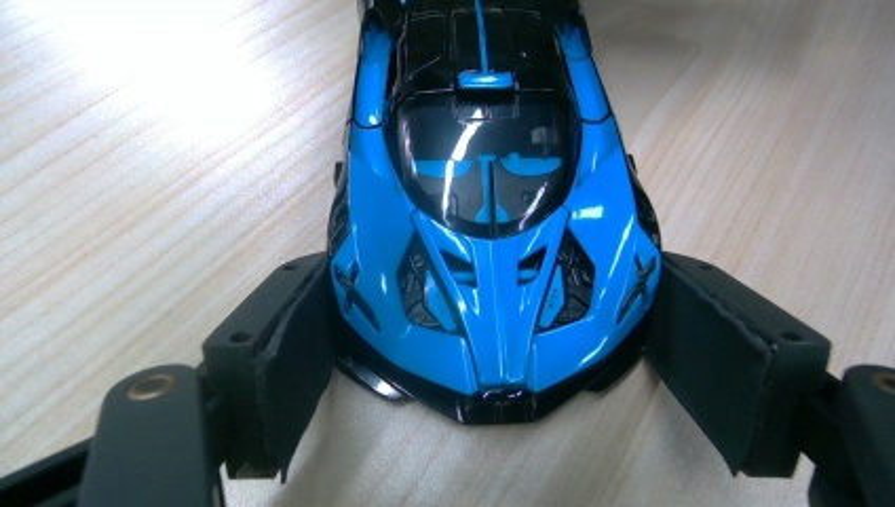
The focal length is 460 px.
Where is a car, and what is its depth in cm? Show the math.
Pixel: (494, 237)
Endpoints: (332, 212), (653, 212)
Size in pixels = 653 - 332 = 321 px
Physical size ≈ 6.1 cm
Distance = focal length * physical size / size in pixels = 460 * 6.1 / 321 = 8.7 cm
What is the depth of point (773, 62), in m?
0.156
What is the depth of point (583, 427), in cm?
9.7
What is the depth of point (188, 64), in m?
0.153
